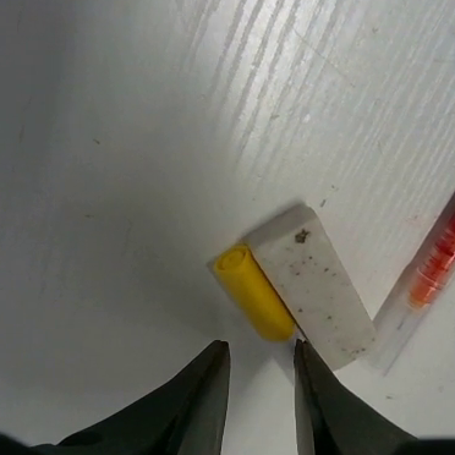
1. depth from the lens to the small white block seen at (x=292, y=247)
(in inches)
Somewhere near 5 inches.
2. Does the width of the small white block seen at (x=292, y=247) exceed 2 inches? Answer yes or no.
no
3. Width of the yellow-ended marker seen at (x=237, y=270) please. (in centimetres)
About 1 centimetre across.
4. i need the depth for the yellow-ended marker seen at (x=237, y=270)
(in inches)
Somewhere near 5 inches.
